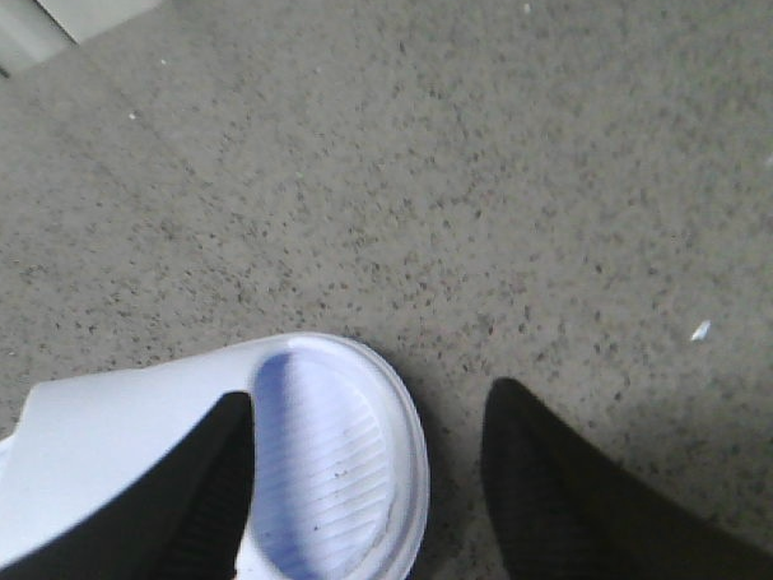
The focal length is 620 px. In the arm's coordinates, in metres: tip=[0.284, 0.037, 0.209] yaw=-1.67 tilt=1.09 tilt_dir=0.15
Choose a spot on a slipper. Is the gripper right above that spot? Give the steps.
Slipper: pixel (149, 442)
Where the gripper would land: (505, 541)
Offset right in the picture ≈ -0.091 m
Offset up in the picture ≈ 0.030 m
Picture right, in the arm's axes = (cos(yaw), sin(yaw)) = (cos(-1.67), sin(-1.67)) = (-0.099, -0.995)
Picture up, in the arm's axes = (-sin(yaw), cos(yaw)) = (0.995, -0.099)
Move = offset right × picture right + offset up × picture up = -0.091 × (-0.099, -0.995) + 0.030 × (0.995, -0.099) = (0.039, 0.088) m
Target = tip + move = (0.284, 0.037) + (0.039, 0.088) = (0.323, 0.125) m
Length of the move = √(0.039² + 0.088²) = 0.096 m
Lined up (within 0.02 m)? 0.096 ≥ 0.02, so no
